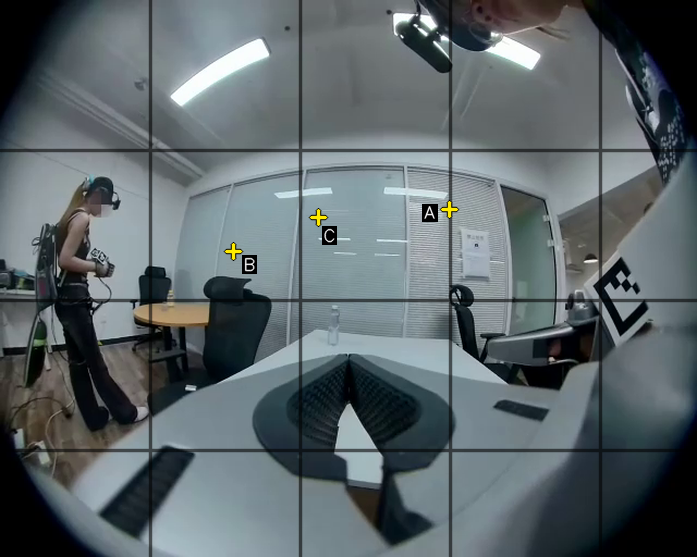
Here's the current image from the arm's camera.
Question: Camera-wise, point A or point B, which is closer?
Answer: Point A.

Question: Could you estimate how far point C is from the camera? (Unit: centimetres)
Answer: 159 cm.

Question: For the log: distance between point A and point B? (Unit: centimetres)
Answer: 241 cm.

